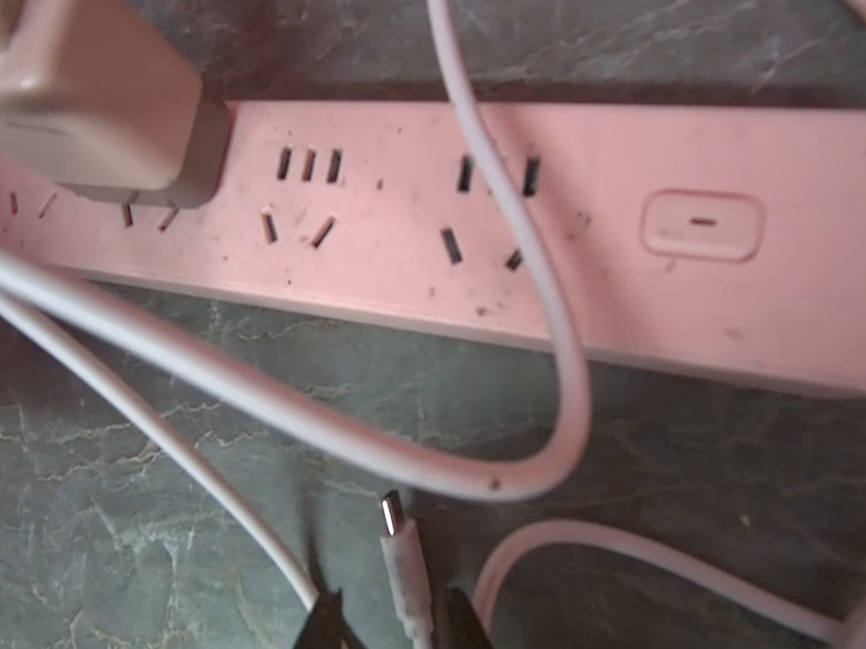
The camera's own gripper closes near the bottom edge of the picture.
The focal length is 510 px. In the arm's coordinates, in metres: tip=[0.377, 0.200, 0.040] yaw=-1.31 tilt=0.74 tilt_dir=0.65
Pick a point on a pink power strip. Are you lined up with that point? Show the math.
Pink power strip: at (691, 283)
Where the gripper would land if lowered straight down: (420, 593)
Offset right in the picture ≈ 0.055 m
Offset up in the picture ≈ 0.057 m
Picture right, in the arm's axes = (cos(yaw), sin(yaw)) = (cos(-1.31), sin(-1.31)) = (0.258, -0.966)
Picture up, in the arm's axes = (-sin(yaw), cos(yaw)) = (0.966, 0.258)
Move = offset right * picture right + offset up * picture up = 0.055 * (0.258, -0.966) + 0.057 * (0.966, 0.258) = (0.069, -0.038) m
Goal = tip + move = (0.377, 0.200) + (0.069, -0.038) = (0.446, 0.162) m
Distance to move = sqrt(0.069^2 + (-0.038)^2) = 0.079 m
Lined up (within 0.02 m)? 0.079 >= 0.02, so no
